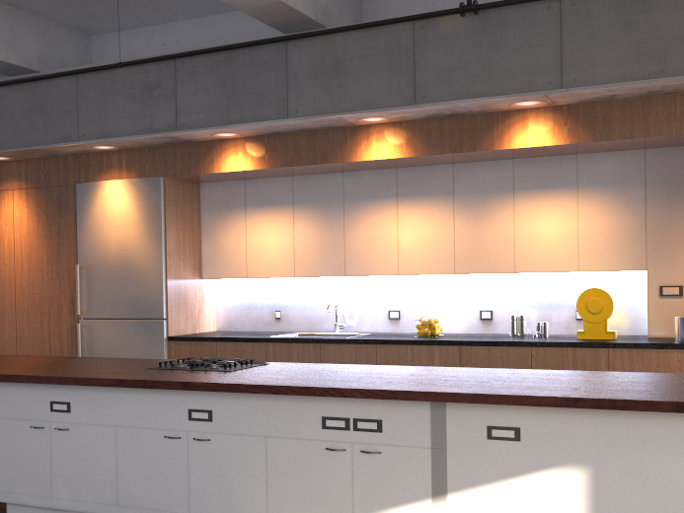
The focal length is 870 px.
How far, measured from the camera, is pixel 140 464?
16.8 ft

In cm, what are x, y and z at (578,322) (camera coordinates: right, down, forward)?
(187, 52, 694)

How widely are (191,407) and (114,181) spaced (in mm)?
3380

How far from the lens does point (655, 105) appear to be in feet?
19.7

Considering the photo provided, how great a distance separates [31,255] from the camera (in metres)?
8.23

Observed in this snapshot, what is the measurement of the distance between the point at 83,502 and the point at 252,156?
3.18 meters

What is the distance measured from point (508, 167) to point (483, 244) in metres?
0.63

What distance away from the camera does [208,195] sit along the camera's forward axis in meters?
8.08

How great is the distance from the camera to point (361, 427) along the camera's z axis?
454 cm

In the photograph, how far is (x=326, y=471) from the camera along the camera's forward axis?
4.63 metres

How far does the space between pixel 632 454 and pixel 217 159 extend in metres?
4.50

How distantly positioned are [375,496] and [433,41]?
3.21m

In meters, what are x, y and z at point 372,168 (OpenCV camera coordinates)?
(0.25, -0.73, 7.31)

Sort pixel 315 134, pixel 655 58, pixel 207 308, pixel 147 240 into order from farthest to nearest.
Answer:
pixel 207 308 → pixel 147 240 → pixel 315 134 → pixel 655 58

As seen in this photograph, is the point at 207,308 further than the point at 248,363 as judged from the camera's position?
Yes

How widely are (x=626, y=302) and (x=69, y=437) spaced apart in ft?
13.8

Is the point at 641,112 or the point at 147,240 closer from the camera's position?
the point at 641,112

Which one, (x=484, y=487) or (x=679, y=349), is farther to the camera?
(x=679, y=349)

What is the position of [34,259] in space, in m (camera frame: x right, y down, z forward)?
(-2.92, 0.03, 8.21)

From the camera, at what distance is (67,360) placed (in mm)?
6301

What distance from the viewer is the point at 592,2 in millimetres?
5697

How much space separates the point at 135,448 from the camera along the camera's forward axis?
5134mm

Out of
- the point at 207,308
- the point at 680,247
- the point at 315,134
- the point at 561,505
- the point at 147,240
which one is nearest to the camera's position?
the point at 561,505
